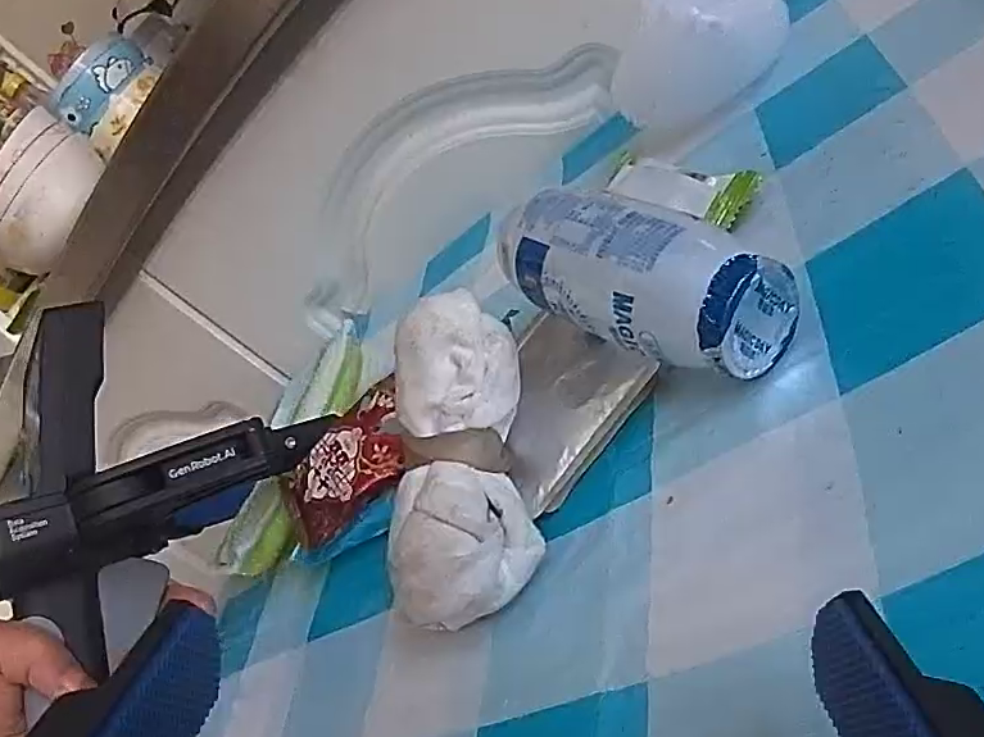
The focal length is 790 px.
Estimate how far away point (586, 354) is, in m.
0.250
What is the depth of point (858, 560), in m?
0.148
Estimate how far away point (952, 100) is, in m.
0.206
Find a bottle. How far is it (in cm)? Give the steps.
Location: (649, 280)
Edges: (622, 345), (675, 210)
Apparent size = √((675 − 622)² + (345 − 210)²) = 145 px
True size ≈ 3.9 cm
Distance from the camera = focal length × true size ÷ apparent size = 790 × 3.9 ÷ 145 = 21.2 cm
